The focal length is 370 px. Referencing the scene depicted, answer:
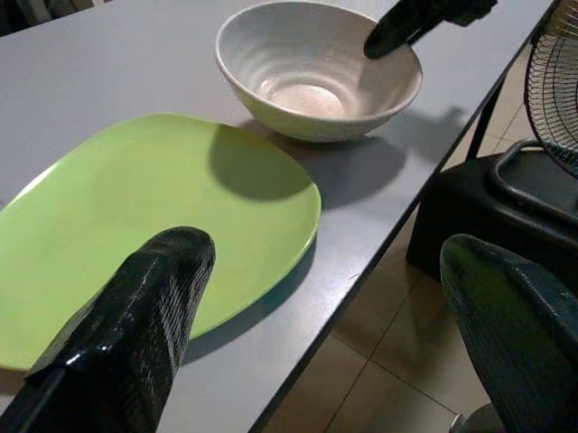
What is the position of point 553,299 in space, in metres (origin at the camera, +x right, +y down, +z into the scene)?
(0.045, 0.015, 0.064)

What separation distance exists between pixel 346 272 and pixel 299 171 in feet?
0.271

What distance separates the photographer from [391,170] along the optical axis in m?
0.275

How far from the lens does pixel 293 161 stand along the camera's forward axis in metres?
0.265

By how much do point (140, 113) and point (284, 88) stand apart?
0.425 ft

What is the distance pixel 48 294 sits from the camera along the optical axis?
0.683 ft

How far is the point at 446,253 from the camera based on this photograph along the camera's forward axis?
9.6 cm

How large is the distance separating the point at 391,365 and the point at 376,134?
676mm

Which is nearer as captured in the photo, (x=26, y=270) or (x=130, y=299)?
(x=130, y=299)

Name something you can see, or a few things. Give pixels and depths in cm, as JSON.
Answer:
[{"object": "fan", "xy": [542, 135], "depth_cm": 75.6}, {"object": "plate", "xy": [163, 216], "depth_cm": 25.2}]

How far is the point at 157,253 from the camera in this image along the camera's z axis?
0.075 meters

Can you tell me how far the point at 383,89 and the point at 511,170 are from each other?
0.616m

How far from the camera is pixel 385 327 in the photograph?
87.8 centimetres

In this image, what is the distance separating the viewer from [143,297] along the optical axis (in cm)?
6.4

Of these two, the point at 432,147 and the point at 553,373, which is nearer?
the point at 553,373

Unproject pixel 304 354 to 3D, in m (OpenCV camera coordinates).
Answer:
(0.006, 0.069, 0.181)

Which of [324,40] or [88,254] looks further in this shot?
[324,40]

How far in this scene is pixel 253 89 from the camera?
0.315 m
